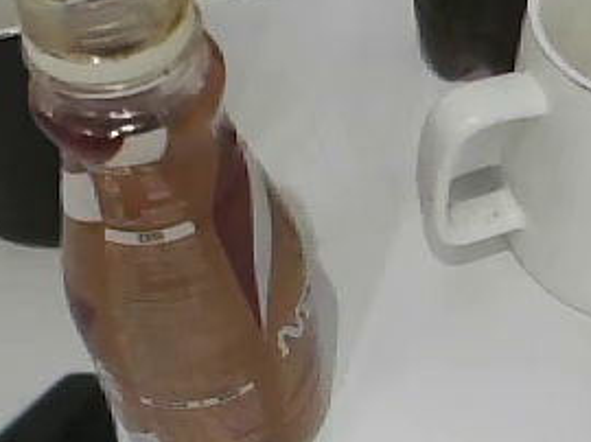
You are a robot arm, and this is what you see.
Q: distance camera the spot at pixel (x=132, y=261)
I need it in meters. Round it.
A: 0.21
Q: Out of the spot at pixel (x=307, y=68) and the bottle at (x=178, y=272), which one is the farther away?
A: spot at pixel (x=307, y=68)
Q: At what distance from the camera does the spot at pixel (x=215, y=265) appear? I need it in meters. Round it.
A: 0.21
Q: which of the spot at pixel (x=141, y=106) and the spot at pixel (x=44, y=373) does the camera see from farther away
A: spot at pixel (x=44, y=373)
Q: Tell me the distance between the spot at pixel (x=215, y=265) and the spot at pixel (x=445, y=71). I need it in meters. Round it.
A: 0.17
